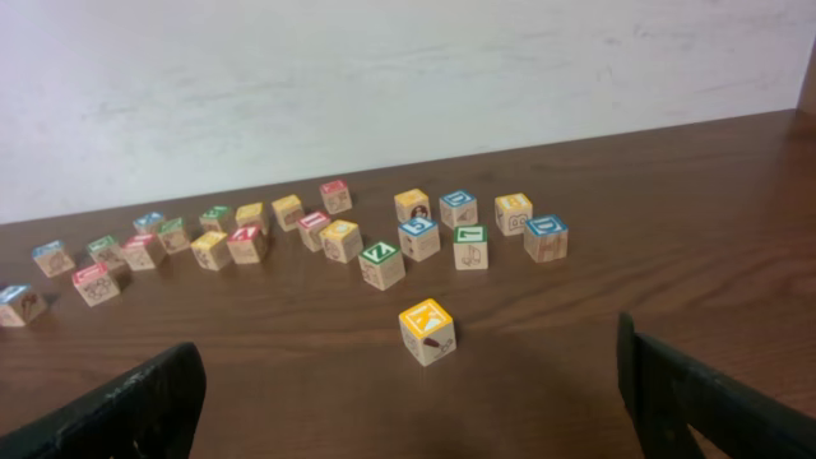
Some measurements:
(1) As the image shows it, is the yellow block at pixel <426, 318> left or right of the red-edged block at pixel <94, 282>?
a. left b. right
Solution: b. right
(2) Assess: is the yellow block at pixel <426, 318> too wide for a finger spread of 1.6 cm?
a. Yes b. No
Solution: a. Yes
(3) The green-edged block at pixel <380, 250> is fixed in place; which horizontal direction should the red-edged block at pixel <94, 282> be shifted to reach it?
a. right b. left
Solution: a. right
